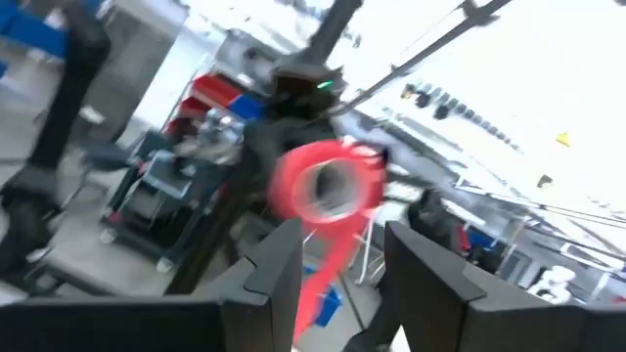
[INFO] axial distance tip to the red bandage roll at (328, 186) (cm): 5
